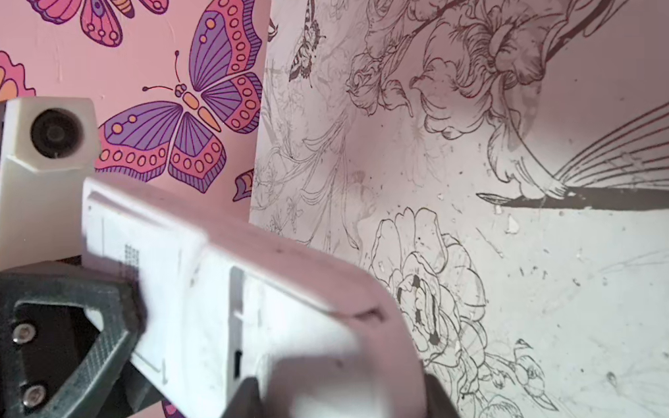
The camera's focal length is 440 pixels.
the spot at (127, 126) or the spot at (24, 187) in front: spot at (24, 187)
camera-to-spot at (387, 229) distance (cm): 27.9
depth at the spot at (46, 330) (cm): 17.7
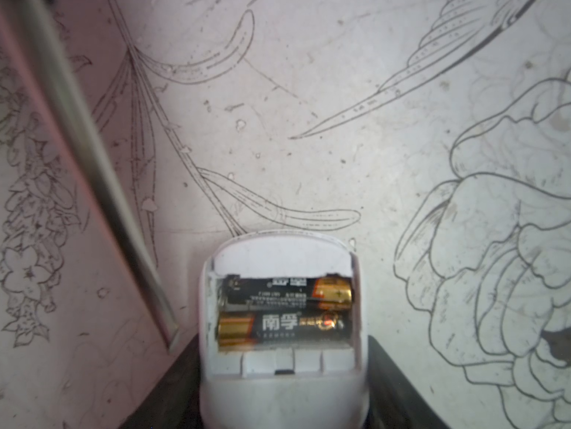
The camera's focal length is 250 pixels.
camera-to-spot at (31, 348) distance (cm): 9.9
depth at the spot at (415, 374) (cm): 9.9
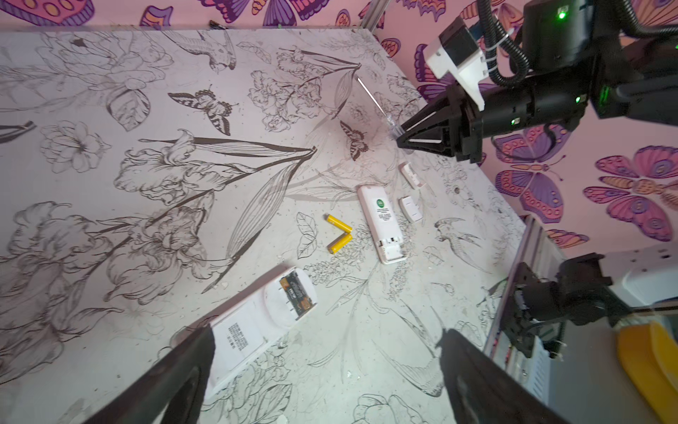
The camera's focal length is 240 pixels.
camera-to-spot at (550, 59) distance (cm): 24.9
depth at the spot at (514, 289) (cm): 48.3
